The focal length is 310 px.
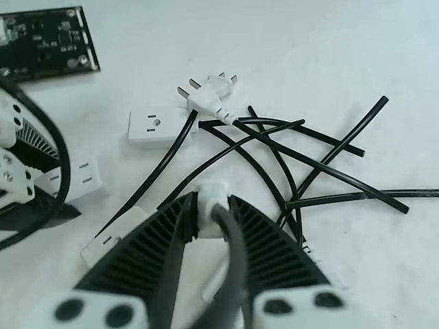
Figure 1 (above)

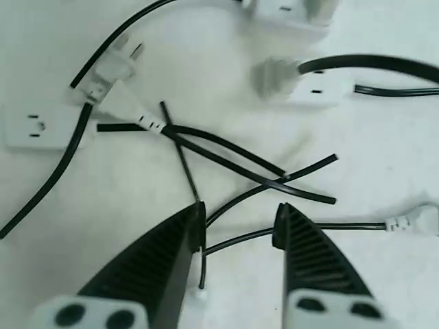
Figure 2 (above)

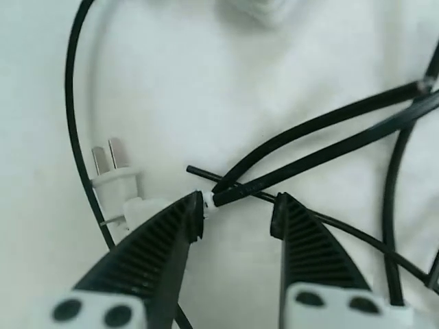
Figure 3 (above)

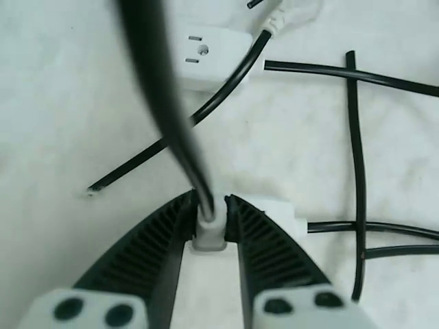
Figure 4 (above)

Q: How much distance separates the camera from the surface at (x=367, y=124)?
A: 16.8 cm.
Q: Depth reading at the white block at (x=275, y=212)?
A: 14.6 cm.
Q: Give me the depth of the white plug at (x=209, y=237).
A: 12.8 cm.
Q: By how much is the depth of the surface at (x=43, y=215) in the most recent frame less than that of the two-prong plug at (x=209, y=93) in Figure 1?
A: 6.8 cm.
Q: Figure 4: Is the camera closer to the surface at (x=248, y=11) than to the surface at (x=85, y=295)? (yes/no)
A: No.
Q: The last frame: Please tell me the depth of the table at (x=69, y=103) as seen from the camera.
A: 17.3 cm.
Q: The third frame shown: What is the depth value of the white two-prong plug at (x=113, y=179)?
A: 15.2 cm.
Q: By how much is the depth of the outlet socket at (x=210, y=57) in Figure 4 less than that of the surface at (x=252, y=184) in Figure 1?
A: 6.8 cm.
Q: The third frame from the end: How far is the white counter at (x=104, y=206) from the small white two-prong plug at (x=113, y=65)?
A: 9.6 cm.
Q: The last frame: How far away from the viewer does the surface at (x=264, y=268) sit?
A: 9.1 cm.
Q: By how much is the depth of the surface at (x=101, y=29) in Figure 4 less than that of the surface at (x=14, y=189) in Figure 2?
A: 3.4 cm.
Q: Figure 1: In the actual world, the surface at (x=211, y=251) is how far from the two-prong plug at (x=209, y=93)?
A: 11.4 cm.
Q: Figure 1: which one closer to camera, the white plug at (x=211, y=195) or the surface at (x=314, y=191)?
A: The white plug at (x=211, y=195).
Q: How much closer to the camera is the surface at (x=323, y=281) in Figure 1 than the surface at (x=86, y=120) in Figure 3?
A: 7.0 cm.
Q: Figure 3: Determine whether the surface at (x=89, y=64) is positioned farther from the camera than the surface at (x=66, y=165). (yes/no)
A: No.
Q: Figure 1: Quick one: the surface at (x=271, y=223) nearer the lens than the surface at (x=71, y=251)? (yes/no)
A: Yes.
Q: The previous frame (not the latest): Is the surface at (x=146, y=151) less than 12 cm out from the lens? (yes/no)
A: No.
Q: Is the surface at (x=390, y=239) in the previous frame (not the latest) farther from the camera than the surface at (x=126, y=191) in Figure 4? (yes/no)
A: No.
